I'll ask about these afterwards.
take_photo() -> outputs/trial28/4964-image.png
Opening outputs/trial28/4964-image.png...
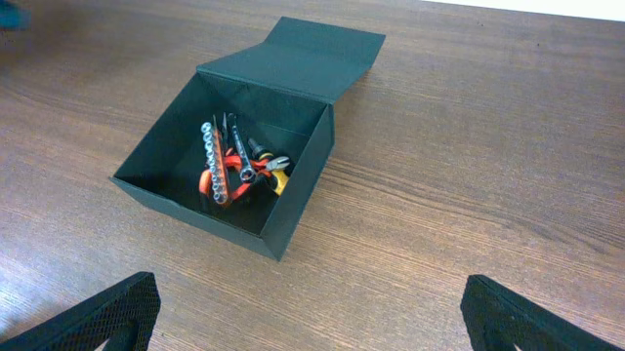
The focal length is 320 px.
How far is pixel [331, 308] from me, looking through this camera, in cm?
33.9 centimetres
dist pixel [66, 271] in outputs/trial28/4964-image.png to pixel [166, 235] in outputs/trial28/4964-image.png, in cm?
12.8 centimetres
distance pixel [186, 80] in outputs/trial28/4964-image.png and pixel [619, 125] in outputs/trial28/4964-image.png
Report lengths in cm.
64.3 centimetres
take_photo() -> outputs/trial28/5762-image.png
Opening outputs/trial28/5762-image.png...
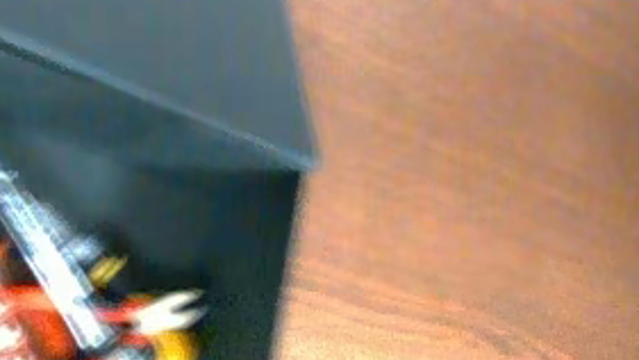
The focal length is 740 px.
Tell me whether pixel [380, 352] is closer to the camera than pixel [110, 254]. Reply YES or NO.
NO
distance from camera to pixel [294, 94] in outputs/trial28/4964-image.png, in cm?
39.0 centimetres
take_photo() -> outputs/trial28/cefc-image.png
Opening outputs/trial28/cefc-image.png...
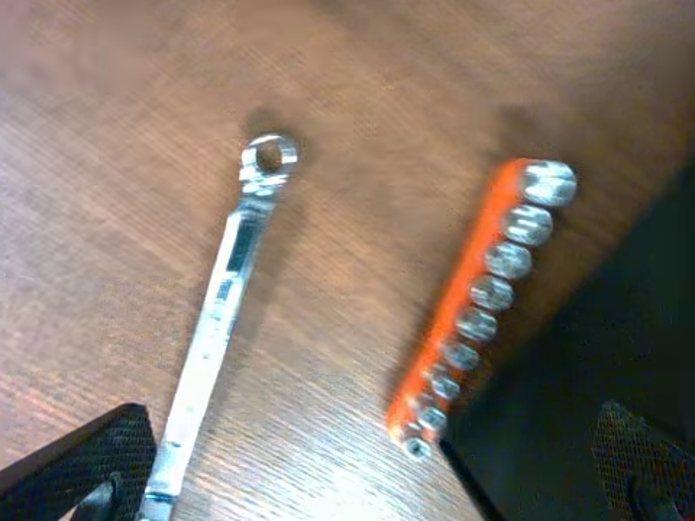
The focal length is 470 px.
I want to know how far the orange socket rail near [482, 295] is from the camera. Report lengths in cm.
16.6 centimetres
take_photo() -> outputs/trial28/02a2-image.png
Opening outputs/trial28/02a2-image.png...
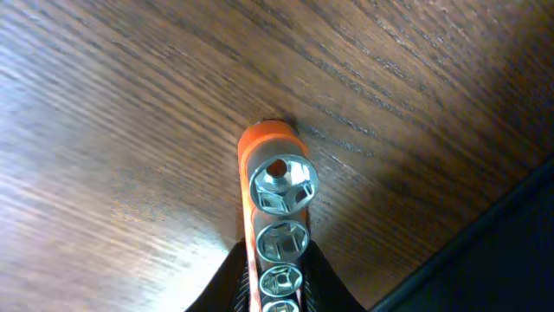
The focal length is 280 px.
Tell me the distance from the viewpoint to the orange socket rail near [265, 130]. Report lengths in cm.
7.6 centimetres
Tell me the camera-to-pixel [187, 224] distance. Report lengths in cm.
9.2 centimetres
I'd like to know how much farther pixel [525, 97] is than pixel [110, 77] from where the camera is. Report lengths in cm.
2.2 centimetres
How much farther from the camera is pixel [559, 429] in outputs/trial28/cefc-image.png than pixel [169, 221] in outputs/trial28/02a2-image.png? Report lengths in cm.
6.3 centimetres
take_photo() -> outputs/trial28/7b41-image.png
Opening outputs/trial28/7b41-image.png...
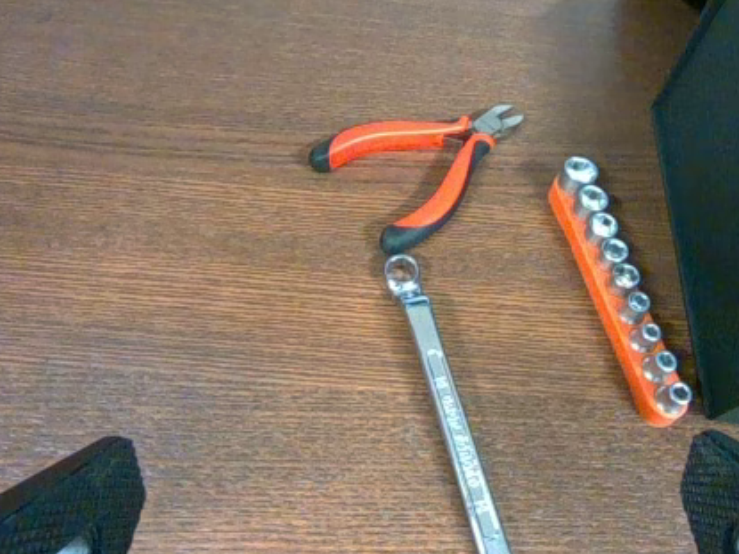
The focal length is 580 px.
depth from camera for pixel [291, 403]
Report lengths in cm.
22.2 centimetres
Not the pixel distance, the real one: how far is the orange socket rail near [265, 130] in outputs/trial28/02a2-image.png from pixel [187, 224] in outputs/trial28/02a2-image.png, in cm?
4.2 centimetres
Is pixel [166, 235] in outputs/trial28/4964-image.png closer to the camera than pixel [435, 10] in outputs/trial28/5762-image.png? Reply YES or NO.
YES
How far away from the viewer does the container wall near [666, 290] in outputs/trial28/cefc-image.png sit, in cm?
15.8 centimetres
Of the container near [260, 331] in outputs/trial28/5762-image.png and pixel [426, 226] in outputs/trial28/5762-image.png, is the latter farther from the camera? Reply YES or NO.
YES
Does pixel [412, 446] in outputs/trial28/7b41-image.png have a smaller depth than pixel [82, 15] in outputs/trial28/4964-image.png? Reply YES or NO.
YES
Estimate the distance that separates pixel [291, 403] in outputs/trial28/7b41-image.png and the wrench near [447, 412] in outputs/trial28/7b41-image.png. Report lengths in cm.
5.9 centimetres
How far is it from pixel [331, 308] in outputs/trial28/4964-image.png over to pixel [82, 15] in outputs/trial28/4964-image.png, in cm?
78.5 centimetres
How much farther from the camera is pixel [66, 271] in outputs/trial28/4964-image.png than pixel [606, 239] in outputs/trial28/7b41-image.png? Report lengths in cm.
15.1 centimetres
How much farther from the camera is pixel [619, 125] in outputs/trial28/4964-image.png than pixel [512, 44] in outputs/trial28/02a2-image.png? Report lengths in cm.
33.3 centimetres
